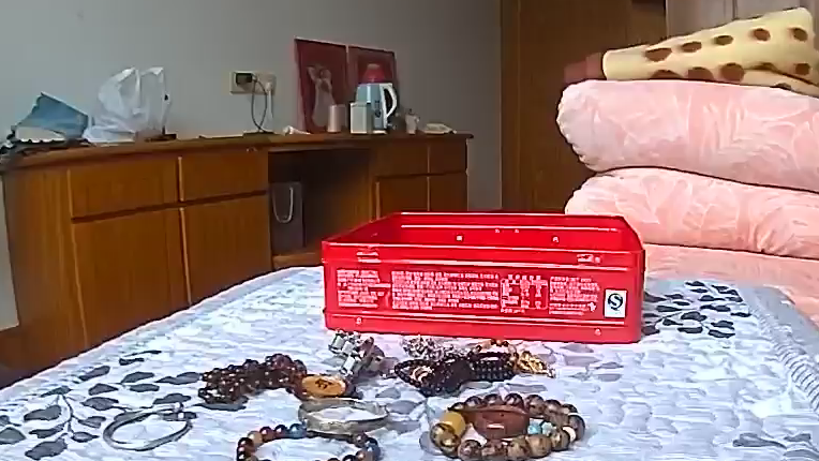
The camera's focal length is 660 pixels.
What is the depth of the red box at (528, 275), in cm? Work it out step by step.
Physical size ≈ 23.8 cm
Opposite edges: (323, 267), (643, 281)
Size in the image = √((643 − 323)² + (281 − 267)²) = 320 px
Depth = focal length × physical size ÷ size in the image = 660 × 23.8 ÷ 320 = 49.1 cm
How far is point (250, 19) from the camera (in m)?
2.488
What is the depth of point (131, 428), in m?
0.320
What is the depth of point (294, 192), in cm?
228.2
